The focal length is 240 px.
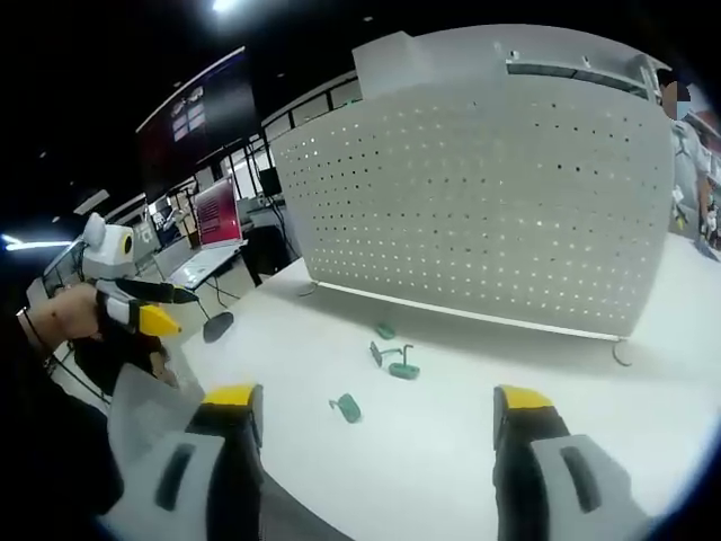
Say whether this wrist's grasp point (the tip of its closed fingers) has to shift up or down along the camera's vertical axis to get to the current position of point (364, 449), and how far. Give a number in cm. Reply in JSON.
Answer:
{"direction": "down", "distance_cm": 14.8}

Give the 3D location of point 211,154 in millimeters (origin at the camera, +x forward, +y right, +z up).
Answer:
(547, -516, 384)

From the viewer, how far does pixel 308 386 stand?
329mm

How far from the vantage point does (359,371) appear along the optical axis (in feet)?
1.12

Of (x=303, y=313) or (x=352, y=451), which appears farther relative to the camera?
(x=303, y=313)

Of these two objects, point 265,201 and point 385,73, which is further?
point 265,201

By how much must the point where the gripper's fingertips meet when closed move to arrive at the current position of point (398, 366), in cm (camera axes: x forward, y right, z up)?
(20.3, 2.3, -7.6)

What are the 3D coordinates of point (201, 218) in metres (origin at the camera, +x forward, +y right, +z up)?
(0.785, -0.731, 0.247)

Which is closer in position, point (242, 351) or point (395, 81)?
point (242, 351)

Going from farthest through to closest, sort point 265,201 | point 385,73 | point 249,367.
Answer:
point 265,201, point 385,73, point 249,367

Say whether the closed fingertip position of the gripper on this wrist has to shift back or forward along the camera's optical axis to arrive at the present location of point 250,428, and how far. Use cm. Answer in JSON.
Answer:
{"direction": "back", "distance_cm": 5.9}

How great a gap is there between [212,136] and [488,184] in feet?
2.51

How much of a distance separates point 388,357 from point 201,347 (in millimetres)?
453

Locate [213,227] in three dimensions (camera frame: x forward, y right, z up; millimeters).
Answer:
(759, -627, 193)

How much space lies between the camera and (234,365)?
1.262 feet

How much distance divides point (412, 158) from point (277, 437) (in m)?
0.43

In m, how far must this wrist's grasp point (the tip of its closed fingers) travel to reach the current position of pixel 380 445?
0.18

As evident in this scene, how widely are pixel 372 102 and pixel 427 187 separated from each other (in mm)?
157

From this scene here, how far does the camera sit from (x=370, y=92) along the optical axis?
230.6 centimetres

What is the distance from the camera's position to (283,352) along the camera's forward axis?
0.40m

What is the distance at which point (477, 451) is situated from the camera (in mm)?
195

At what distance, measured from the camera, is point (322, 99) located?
3.40 metres

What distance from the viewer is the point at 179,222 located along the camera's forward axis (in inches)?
135.21

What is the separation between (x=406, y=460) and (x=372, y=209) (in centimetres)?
37.1

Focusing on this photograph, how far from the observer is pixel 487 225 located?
0.30 metres

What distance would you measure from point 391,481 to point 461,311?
11.79 inches

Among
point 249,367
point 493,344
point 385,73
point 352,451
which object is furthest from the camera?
point 385,73
